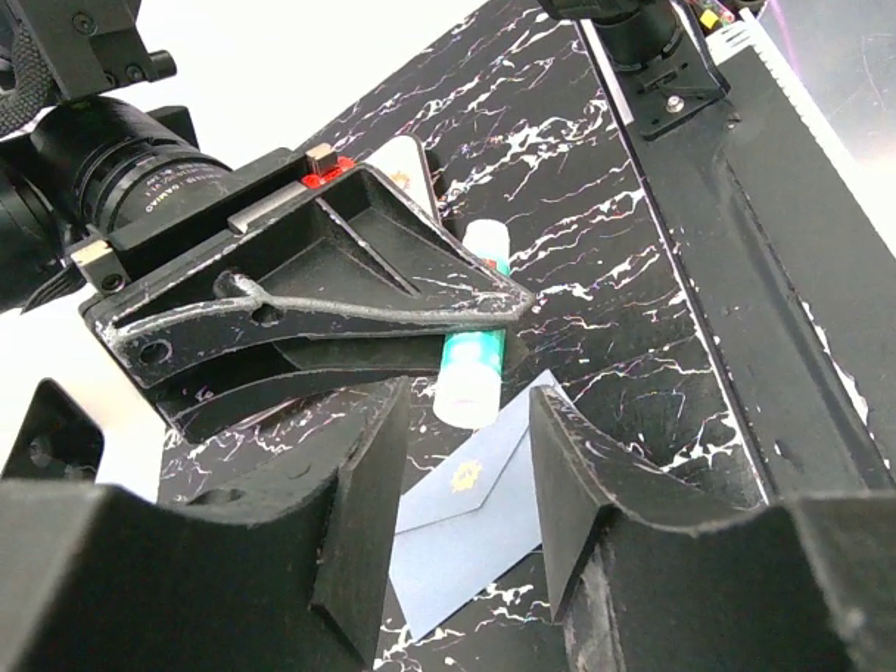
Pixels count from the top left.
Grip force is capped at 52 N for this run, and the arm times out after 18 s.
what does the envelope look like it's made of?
paper or thin card
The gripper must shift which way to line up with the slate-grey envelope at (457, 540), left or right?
left
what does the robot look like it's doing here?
picking up a small tube
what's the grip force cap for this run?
The grip force cap is 52 N.
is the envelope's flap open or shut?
The envelope's flap is folded shut.
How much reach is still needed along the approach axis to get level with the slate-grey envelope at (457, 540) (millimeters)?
86
